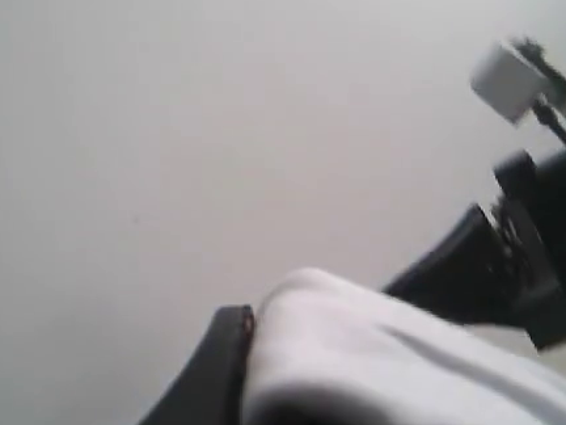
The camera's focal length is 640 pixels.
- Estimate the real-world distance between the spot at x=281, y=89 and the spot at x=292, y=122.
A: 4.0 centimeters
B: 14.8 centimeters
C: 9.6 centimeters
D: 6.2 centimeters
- A
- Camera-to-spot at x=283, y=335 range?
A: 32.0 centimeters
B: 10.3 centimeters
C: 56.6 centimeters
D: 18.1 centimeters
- B
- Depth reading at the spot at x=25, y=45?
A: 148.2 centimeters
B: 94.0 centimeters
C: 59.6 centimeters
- C
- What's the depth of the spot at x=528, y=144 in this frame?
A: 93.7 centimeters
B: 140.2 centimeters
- A
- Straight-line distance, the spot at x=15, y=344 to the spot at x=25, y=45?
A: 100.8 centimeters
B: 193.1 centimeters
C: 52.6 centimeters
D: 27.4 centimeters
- D
